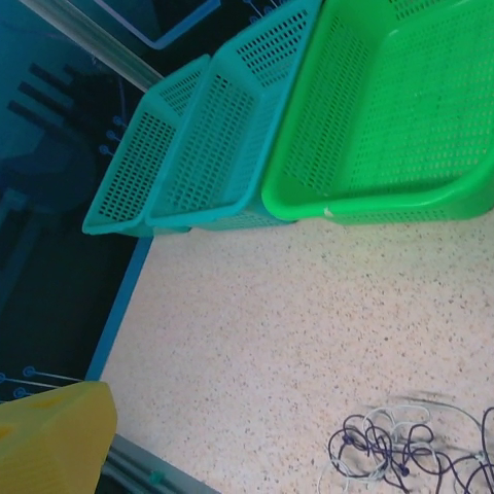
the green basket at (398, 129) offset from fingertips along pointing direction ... 43 cm
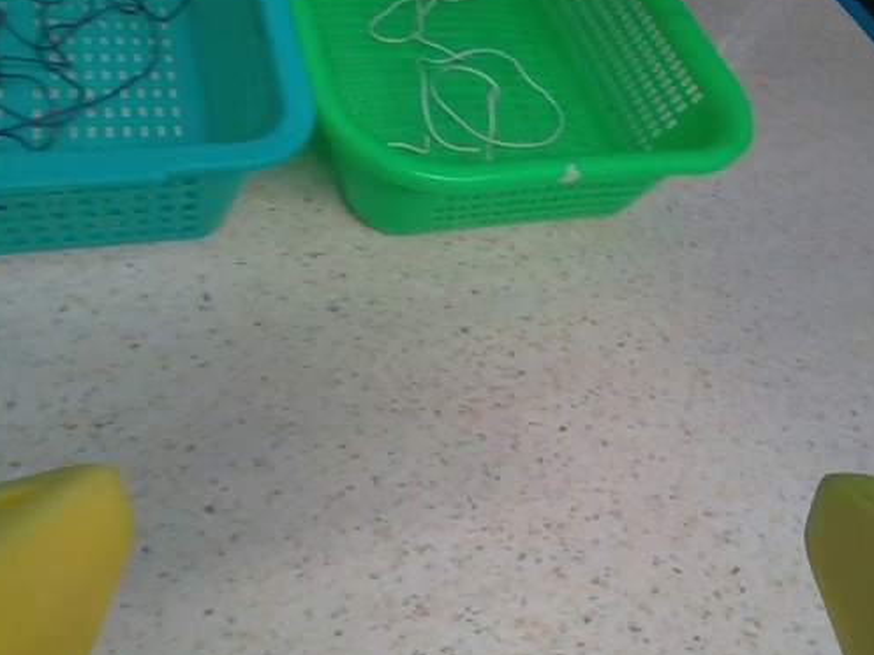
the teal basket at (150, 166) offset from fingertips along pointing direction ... 17 cm
